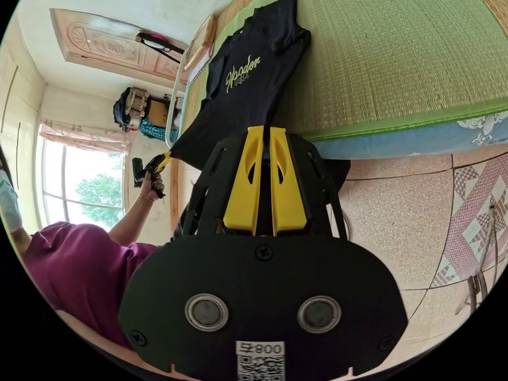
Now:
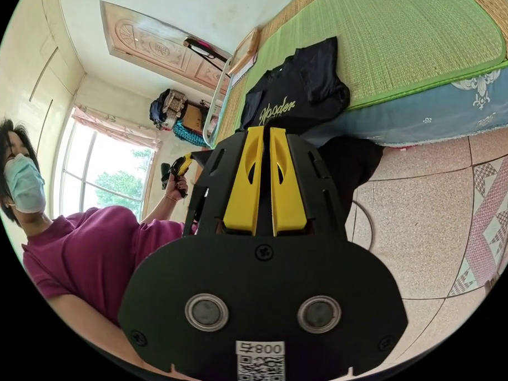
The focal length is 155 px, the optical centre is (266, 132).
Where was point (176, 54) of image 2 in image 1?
[130, 50]
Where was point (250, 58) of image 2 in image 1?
[206, 49]
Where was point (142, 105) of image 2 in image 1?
[106, 108]
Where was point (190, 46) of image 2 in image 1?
[143, 41]
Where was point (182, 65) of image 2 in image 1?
[139, 61]
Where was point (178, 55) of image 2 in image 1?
[133, 51]
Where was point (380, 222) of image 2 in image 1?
[356, 221]
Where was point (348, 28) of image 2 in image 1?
[318, 18]
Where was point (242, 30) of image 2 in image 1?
[197, 18]
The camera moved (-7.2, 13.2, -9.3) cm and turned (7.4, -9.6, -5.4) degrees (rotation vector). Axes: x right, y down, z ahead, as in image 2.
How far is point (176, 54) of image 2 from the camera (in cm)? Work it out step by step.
Same point in image 1: (130, 50)
Lens distortion: too large to triangulate
Estimated depth ≈ 181.1 cm
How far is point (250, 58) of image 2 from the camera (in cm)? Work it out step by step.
Same point in image 1: (206, 49)
Lens distortion: too large to triangulate
Estimated depth ≈ 120.5 cm
